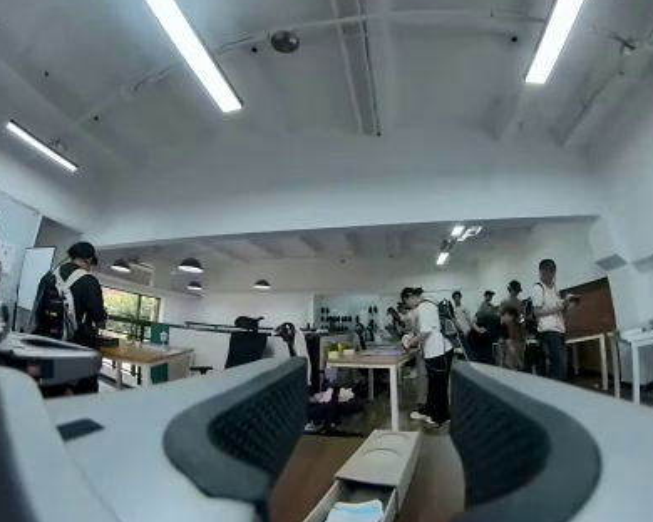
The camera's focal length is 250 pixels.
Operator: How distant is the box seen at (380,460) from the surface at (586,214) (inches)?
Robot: My estimate is 134.0 inches.
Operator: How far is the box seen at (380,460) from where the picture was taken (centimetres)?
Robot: It's about 43.8 centimetres away.
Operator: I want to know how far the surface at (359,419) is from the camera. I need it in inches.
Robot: Its depth is about 106.2 inches.
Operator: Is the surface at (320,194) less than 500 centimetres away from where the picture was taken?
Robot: Yes
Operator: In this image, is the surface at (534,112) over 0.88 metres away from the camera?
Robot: Yes
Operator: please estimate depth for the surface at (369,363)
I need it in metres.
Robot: The camera is 2.386 metres from the surface at (369,363).
